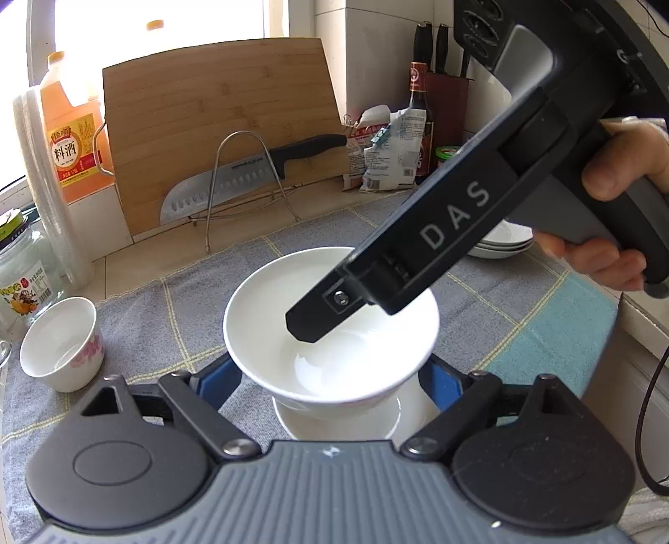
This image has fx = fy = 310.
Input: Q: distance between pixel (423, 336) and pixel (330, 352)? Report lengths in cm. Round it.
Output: 6 centimetres
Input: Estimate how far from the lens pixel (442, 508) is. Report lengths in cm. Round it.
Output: 4 centimetres
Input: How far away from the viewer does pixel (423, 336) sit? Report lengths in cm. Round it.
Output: 14 centimetres
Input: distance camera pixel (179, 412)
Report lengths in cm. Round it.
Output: 7 centimetres
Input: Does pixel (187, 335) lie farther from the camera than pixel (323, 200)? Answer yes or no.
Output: No
